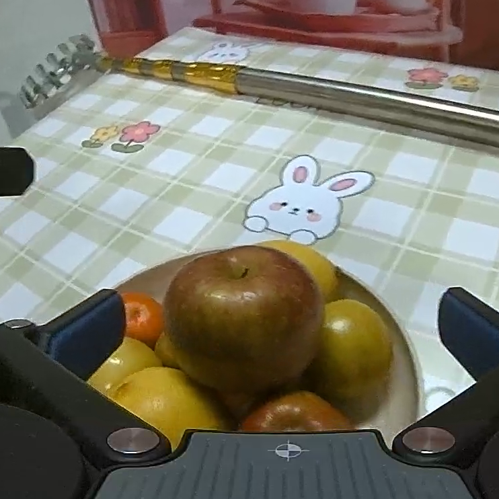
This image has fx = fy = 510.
<question>If the photo were rotated 180 degrees, would the brown apple located at (243, 314) be to the left or right of the big yellow fruit located at (165, 399)?</question>
<answer>left</answer>
<question>Printing this photo line by line beginning at the top, would the big yellow fruit located at (165, 399) start printing later than the brown apple located at (243, 314)?</question>
<answer>yes</answer>
<question>If the camera swivels sideways, in which direction, left or right, does the big yellow fruit located at (165, 399) get centred before it is lost?</question>
<answer>left</answer>
